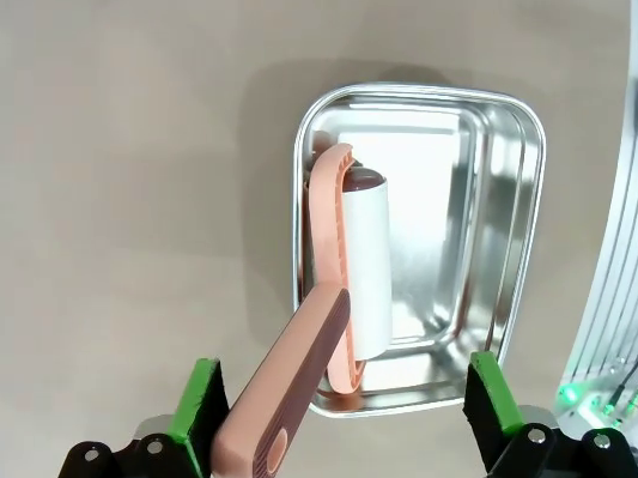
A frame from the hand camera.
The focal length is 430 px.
Q: Which one is more in the foreground, the surface at column 5, row 26 or the surface at column 545, row 274?
A: The nearer one is the surface at column 5, row 26.
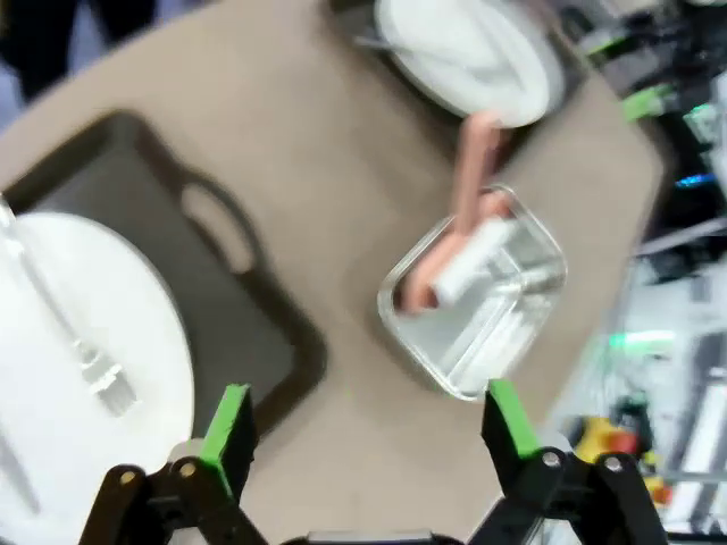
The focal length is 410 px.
Q: Which one is more in the foreground, the surface at column 222, row 342 or the surface at column 250, row 55?
A: The nearer one is the surface at column 222, row 342.
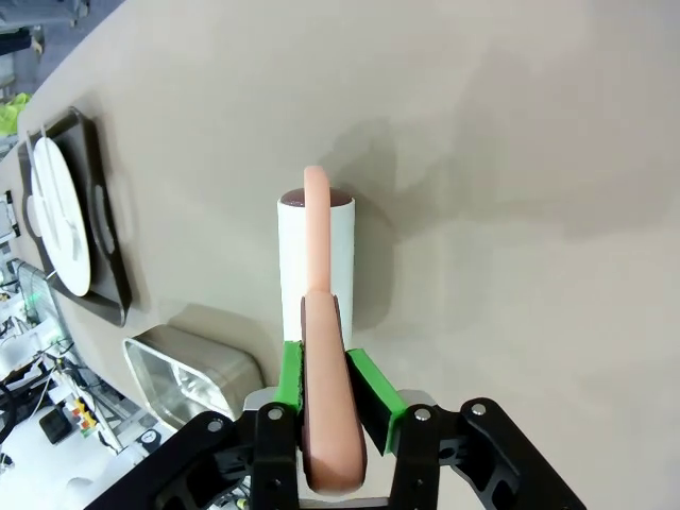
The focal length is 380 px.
Q: Which one is more in the foreground, the surface at column 576, row 324 or the surface at column 374, row 491?
A: The nearer one is the surface at column 576, row 324.
